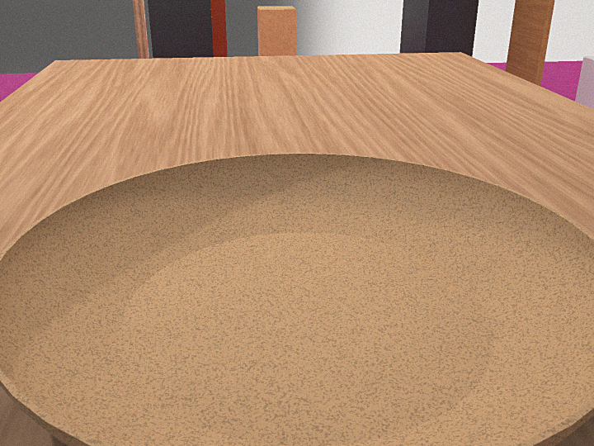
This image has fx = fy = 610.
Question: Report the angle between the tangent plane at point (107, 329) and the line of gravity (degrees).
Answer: 70

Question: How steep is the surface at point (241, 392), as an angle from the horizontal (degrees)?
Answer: 0

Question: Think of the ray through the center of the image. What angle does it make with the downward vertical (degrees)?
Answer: 65

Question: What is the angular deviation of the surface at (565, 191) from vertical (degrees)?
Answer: 90

